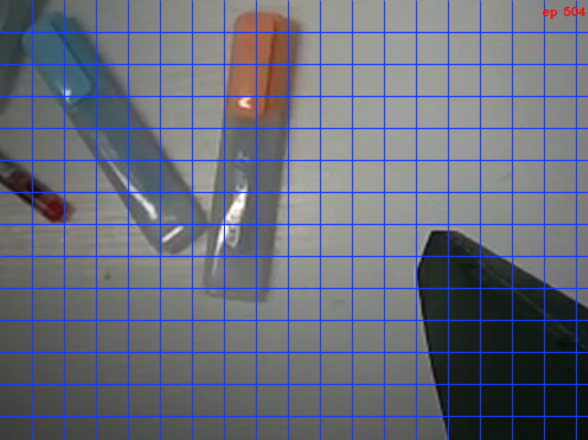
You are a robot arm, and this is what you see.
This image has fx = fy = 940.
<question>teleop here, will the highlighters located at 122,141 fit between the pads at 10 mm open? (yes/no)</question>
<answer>No</answer>
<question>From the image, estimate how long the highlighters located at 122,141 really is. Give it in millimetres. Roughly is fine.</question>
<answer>About 119 mm</answer>
